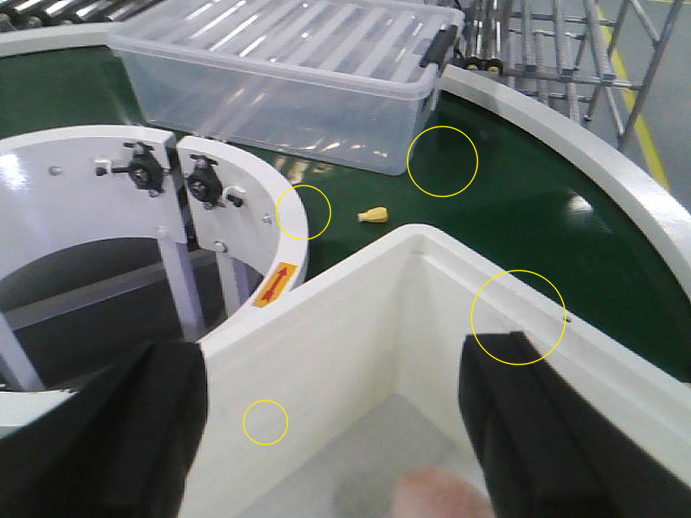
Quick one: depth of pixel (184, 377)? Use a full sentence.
Relative to the camera, pixel (184, 377) sits at a depth of 10.8 centimetres.
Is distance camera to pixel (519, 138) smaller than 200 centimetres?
yes
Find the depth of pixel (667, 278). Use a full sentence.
Pixel (667, 278) sits 73.4 centimetres from the camera.
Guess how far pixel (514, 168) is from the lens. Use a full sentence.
The scene depth at pixel (514, 168) is 94.4 centimetres.
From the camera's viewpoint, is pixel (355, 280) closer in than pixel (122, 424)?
no
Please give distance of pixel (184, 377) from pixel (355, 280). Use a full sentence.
As the crow flies, pixel (184, 377) to pixel (355, 280) is 32.5 centimetres.
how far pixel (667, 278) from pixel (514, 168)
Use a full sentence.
The distance of pixel (667, 278) from pixel (514, 168) is about 30.6 centimetres.
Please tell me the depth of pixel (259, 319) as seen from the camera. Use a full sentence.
The range from the camera to pixel (259, 319) is 38.5 centimetres.
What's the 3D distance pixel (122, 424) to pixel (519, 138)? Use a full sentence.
Measured in 3D, the distance from pixel (122, 424) to pixel (519, 138) is 102.9 centimetres.
